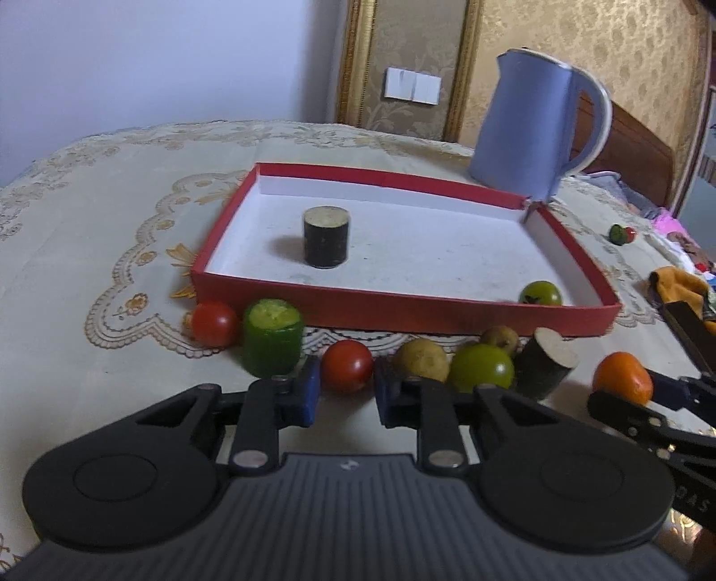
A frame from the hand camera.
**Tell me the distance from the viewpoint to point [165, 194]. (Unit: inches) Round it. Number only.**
12

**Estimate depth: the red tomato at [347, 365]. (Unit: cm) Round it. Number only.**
14

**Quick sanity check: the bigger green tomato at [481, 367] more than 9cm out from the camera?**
yes

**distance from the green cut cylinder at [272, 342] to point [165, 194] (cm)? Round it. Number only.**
26

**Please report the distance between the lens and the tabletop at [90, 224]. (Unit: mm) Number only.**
256

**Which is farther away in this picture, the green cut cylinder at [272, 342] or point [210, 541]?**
green cut cylinder at [272, 342]

